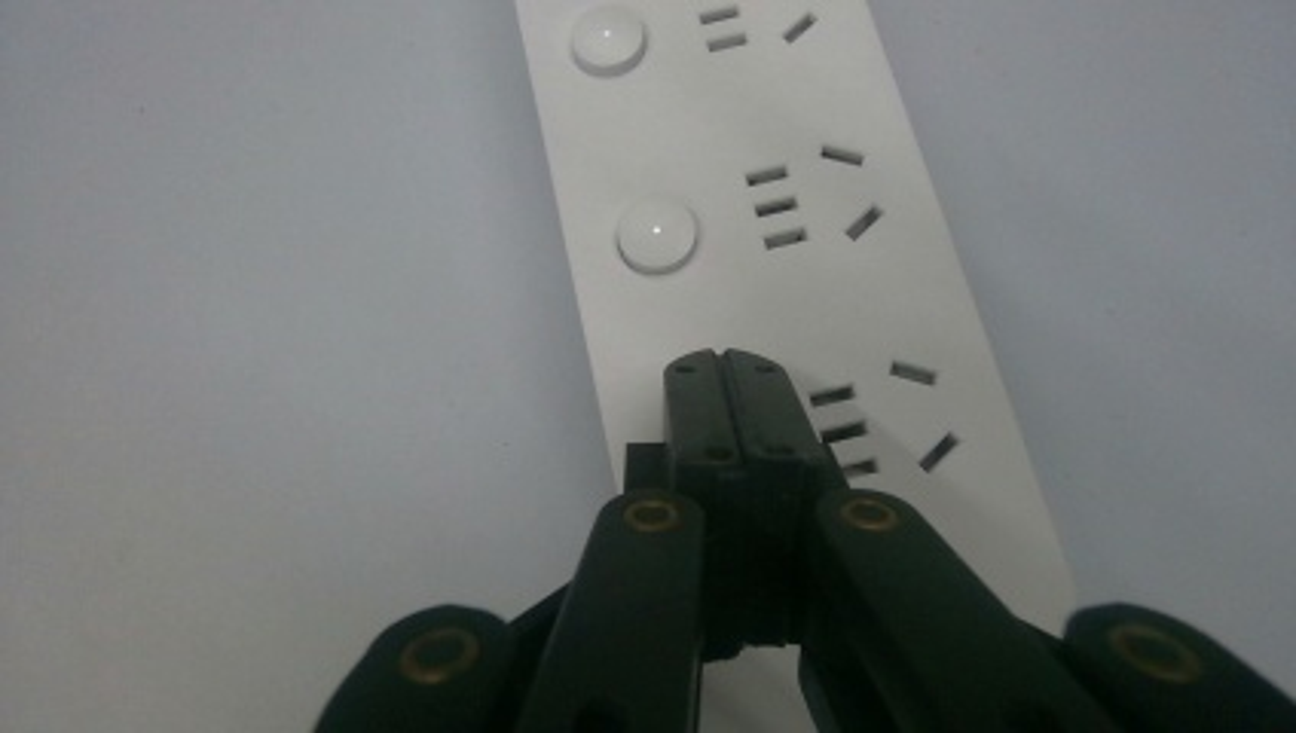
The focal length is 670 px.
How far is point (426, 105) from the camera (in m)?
0.17
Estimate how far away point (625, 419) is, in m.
0.10
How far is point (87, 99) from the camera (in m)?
0.17
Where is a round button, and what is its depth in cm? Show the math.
Position in the image: (609, 38)
Opposite edges: (573, 41), (646, 41)
Size in the image = 646 − 573 = 73 px
Physical size ≈ 1.4 cm
Depth = focal length × physical size / size in the image = 670 × 1.4 / 73 = 12.8 cm
